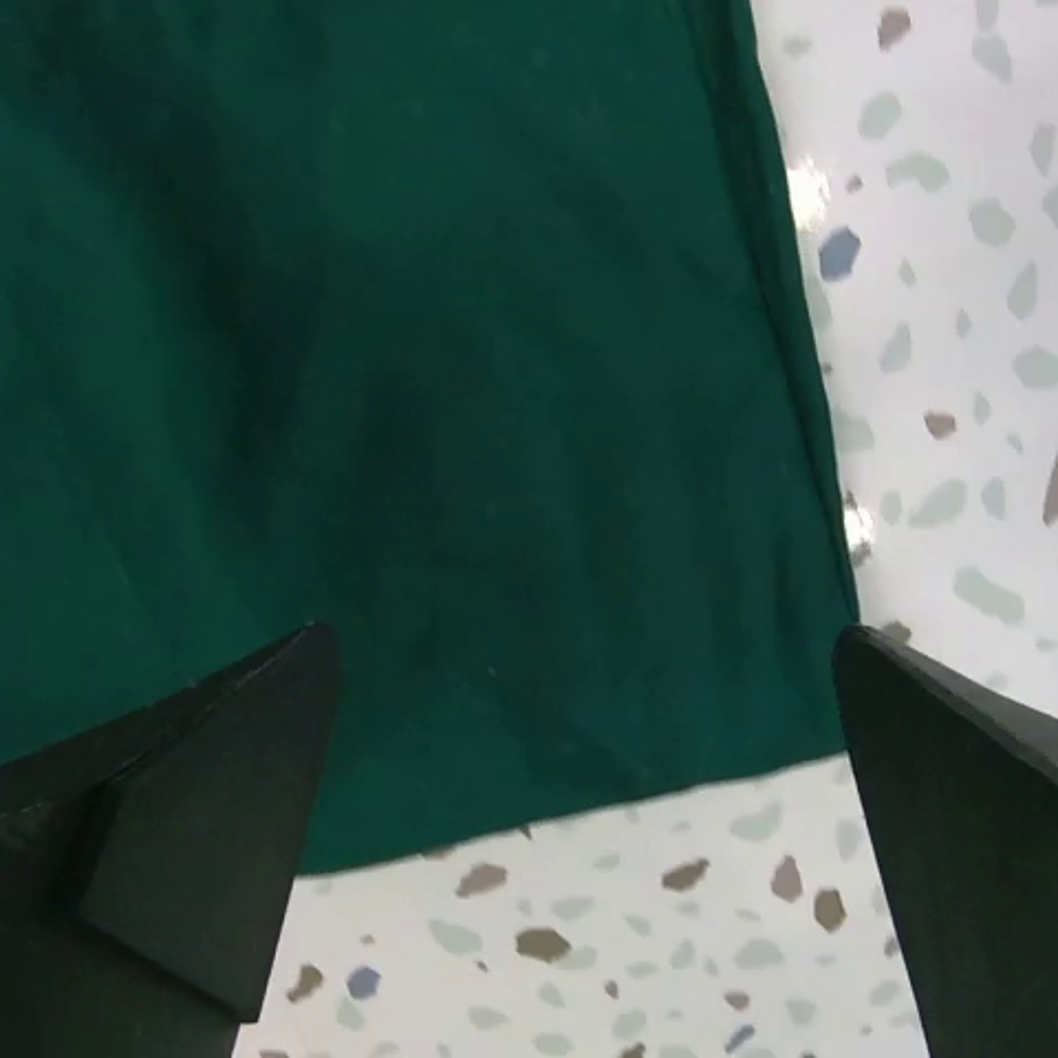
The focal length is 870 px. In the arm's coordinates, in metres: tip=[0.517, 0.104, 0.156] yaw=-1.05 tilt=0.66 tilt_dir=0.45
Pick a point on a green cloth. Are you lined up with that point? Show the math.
Green cloth: pixel (378, 318)
Spot straight below the gripper: (566, 506)
Gap right in the image ≈ -0.056 m
Gap up in the image ≈ 0.060 m
Image right, in the arm's axes = (cos(yaw), sin(yaw)) = (cos(-1.05), sin(-1.05)) = (0.498, -0.867)
Image up, in the arm's axes = (-sin(yaw), cos(yaw)) = (0.867, 0.498)
Move = gap right × image right + gap up × image up = -0.056 × (0.498, -0.867) + 0.060 × (0.867, 0.498) = (0.024, 0.078) m
Goal = tip + move = (0.517, 0.104) + (0.024, 0.078) = (0.541, 0.182) m
Length of the move = √(0.024² + 0.078²) = 0.082 m
Lined up (within 0.02 m)? 0.082 ≥ 0.02, so no
